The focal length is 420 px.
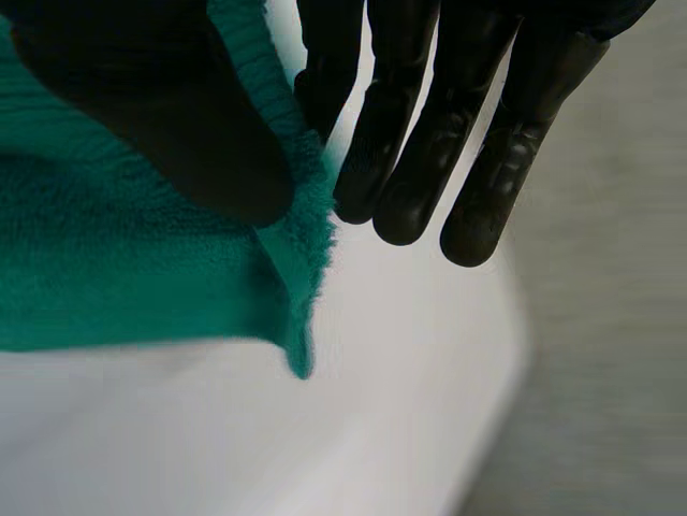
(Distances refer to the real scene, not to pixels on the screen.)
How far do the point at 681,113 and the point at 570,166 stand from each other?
12.2 cm

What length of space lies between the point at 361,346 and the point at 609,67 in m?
0.450

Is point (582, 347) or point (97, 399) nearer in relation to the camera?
point (97, 399)

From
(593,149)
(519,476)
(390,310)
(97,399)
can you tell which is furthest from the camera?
(519,476)

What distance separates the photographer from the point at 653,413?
1.931ft

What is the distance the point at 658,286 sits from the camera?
21.21 inches

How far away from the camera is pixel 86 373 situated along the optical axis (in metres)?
0.200

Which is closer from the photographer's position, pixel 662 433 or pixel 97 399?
pixel 97 399

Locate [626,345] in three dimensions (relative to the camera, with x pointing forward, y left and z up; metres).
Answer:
(0.582, -0.398, -0.126)

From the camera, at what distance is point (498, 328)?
57.8 cm

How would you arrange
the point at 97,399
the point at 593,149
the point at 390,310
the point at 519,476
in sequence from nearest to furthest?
the point at 97,399 → the point at 390,310 → the point at 593,149 → the point at 519,476

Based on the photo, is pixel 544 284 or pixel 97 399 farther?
pixel 544 284

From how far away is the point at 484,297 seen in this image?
549mm

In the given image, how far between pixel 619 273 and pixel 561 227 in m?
0.094

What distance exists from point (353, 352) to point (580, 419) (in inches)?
20.00

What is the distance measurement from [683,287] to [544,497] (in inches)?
17.51

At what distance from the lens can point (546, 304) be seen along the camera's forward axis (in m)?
0.628

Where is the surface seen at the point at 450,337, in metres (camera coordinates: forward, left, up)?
(0.470, -0.123, -0.092)

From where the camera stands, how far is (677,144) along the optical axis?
484mm

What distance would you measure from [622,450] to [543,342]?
0.195m

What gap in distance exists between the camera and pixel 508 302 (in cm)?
62.0

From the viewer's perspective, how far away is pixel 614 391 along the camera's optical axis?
610mm

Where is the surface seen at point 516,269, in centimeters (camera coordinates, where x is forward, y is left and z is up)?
(63.8, -26.8, -2.2)
